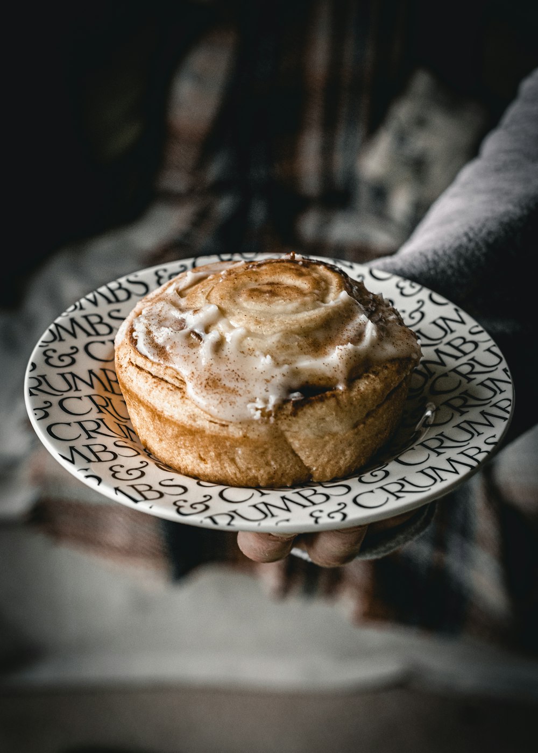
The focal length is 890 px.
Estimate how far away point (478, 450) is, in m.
0.34
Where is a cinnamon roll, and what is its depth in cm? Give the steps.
Pixel: (264, 371)
Endpoints: (118, 371), (411, 371)
Size in pixels = 411 - 118 = 293 px
Real size ~ 11.9 cm
Depth = focal length * real size / size in pixels = 890 * 11.9 / 293 = 36.1 cm
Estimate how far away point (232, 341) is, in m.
0.36
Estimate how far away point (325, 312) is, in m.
0.37
